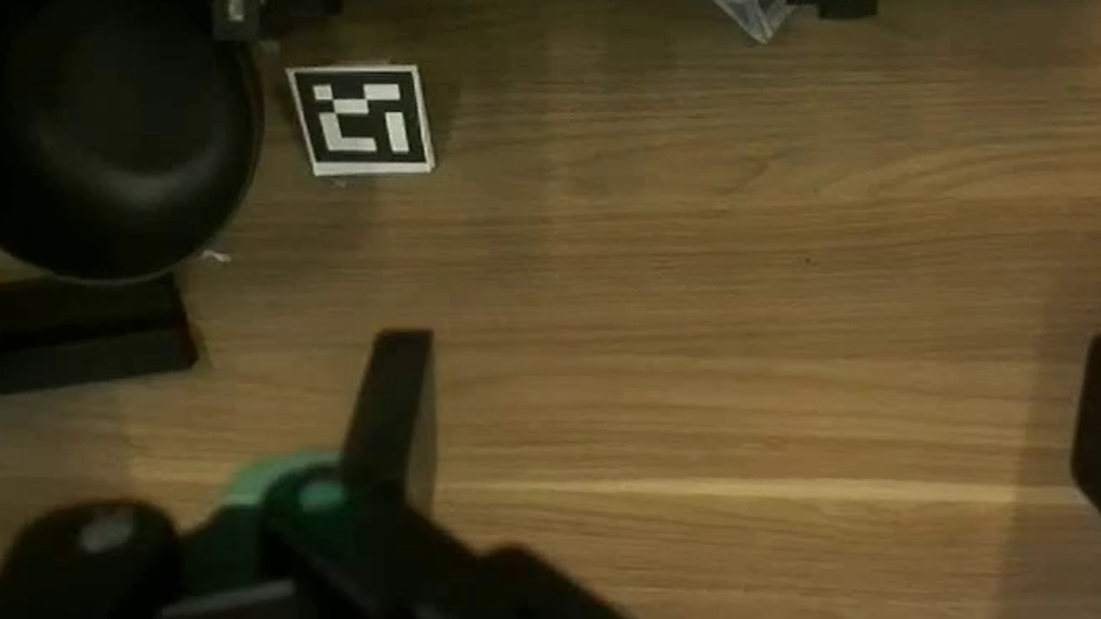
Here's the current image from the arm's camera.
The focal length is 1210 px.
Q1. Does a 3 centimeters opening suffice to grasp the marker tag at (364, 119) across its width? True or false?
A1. False

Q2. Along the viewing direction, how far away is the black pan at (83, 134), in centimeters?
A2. 65.1

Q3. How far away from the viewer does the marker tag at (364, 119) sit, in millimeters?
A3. 621

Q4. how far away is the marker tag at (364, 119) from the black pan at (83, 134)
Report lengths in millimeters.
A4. 159

